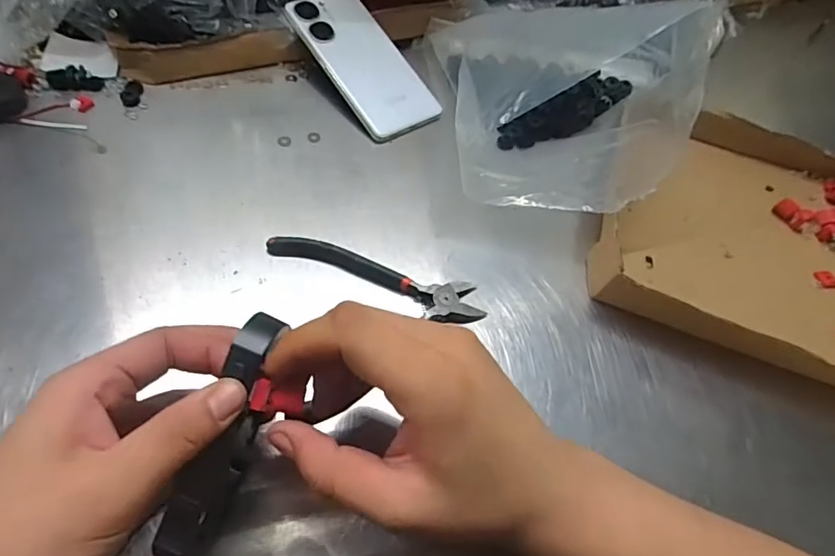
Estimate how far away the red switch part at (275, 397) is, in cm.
22.6
